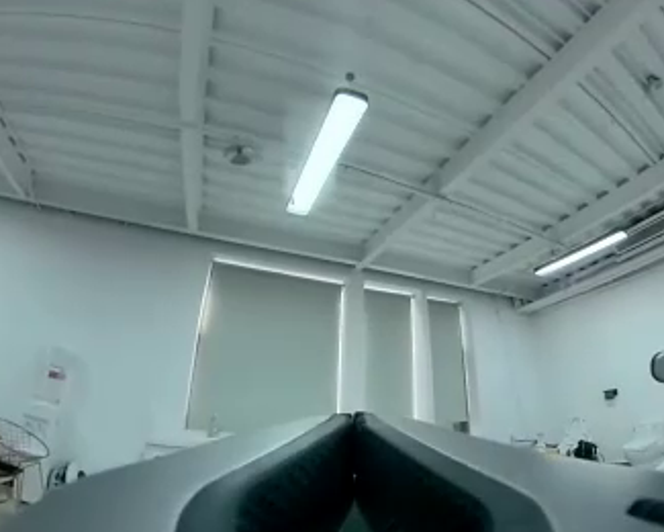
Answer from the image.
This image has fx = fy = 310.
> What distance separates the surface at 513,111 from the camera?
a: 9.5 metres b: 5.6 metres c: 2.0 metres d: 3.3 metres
c
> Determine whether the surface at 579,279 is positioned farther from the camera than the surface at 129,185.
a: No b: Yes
b
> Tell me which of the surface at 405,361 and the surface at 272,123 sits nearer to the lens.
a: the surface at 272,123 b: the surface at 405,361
a
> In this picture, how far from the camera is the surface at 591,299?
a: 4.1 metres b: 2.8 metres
a
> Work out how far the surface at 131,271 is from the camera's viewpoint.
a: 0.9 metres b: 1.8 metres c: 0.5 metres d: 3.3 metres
d
